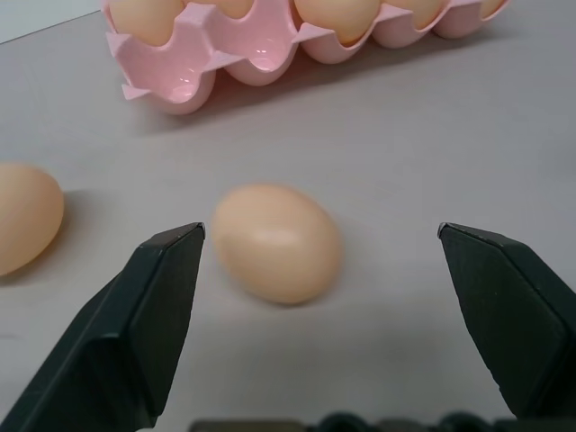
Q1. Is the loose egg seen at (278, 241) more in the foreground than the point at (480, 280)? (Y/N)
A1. N

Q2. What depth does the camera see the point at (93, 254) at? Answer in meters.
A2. 0.147 m, roughly.

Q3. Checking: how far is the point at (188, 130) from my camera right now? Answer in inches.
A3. Roughly 7.5 in.

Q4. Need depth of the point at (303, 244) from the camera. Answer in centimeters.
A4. 11.8 cm, roughly.

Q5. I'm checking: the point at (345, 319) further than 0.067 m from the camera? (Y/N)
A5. Y

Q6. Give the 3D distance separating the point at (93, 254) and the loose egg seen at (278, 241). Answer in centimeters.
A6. Close to 8.4 cm.

